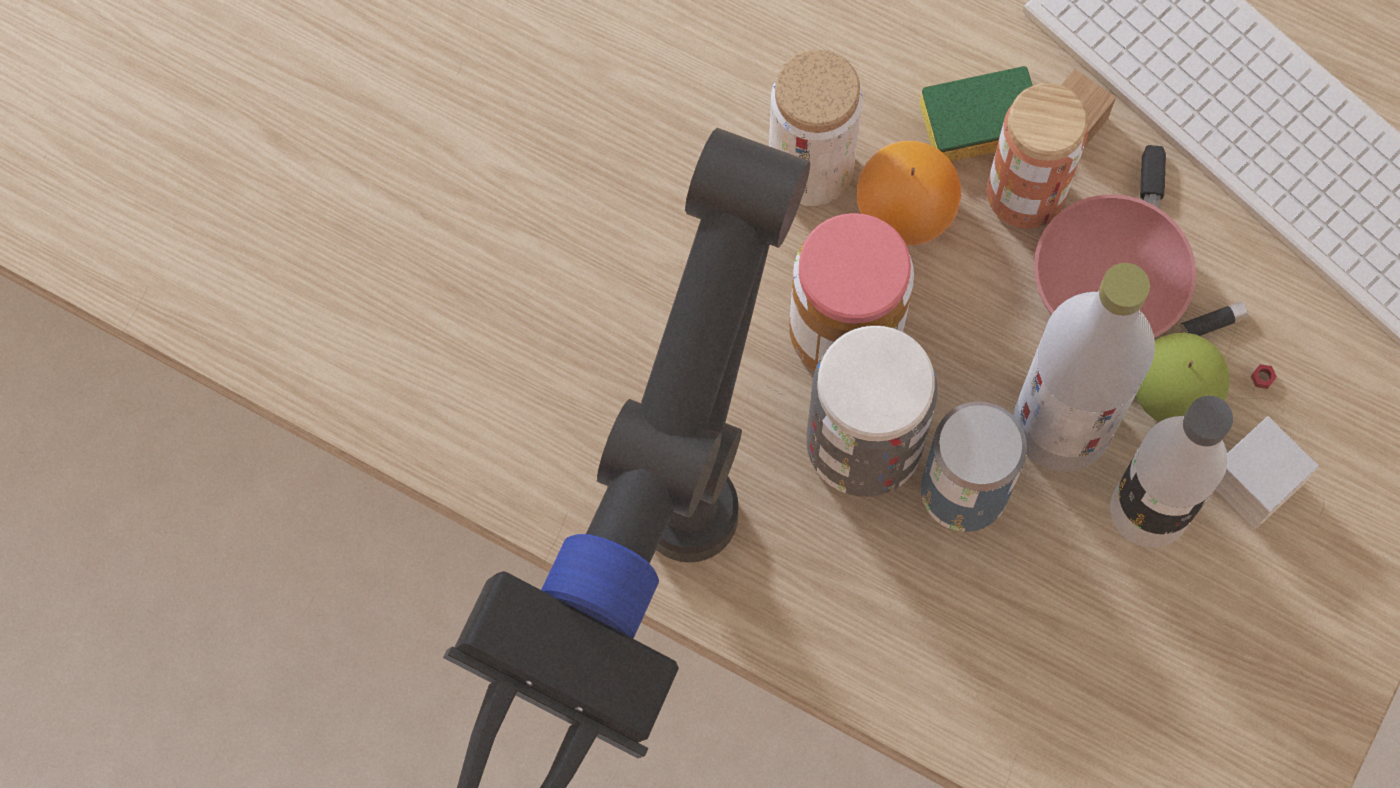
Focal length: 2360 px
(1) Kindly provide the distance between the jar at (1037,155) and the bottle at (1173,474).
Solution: ~0.26 m
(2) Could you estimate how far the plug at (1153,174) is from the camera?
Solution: ~1.84 m
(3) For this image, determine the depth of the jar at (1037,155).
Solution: ~1.72 m
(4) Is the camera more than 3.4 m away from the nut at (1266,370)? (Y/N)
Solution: N
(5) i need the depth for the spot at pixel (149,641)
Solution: ~2.39 m
